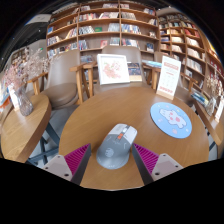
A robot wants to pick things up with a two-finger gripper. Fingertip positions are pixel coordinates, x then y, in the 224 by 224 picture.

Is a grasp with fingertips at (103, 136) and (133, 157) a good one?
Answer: Yes

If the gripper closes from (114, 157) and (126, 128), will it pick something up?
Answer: No

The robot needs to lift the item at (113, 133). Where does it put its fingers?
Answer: [[103, 137], [133, 157]]

